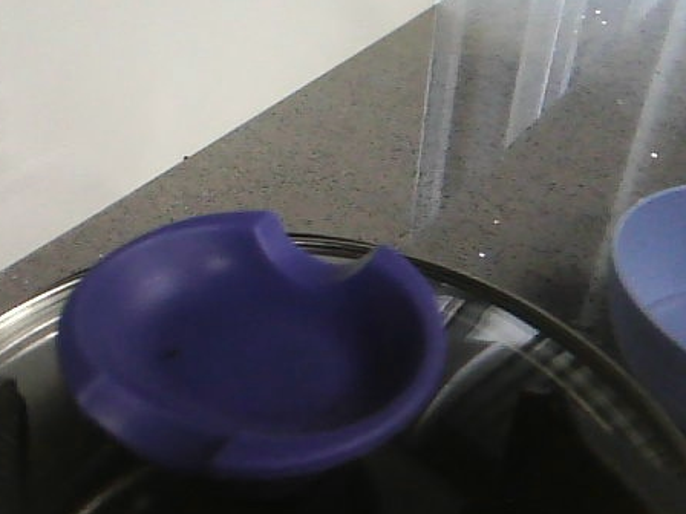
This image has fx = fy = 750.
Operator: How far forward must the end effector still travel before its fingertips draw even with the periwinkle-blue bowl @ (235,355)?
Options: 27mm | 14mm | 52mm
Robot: 27mm
